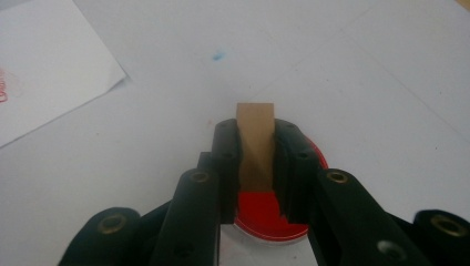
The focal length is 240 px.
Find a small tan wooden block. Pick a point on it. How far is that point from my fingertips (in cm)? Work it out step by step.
Where the fingertips would meet: at (253, 146), depth: about 11.2 cm
Small tan wooden block: at (255, 113), depth: about 10.7 cm
Ahead = object depth - fingertip depth = 10.7 - 11.2 = -0.5 cm
Right of the fingertips: about 0.0 cm
Down from the fingertips: about -1.5 cm
Distance = sqrt(ahead^2 + right^2 + down^2) = sqrt((-0.5)^2 + 0.0^2 + (-1.5)^2) = 1.6 cm
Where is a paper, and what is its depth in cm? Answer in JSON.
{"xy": [61, 69], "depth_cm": 17.7}
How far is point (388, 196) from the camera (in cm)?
17.9
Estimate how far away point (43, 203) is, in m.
0.146
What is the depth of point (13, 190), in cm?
14.6
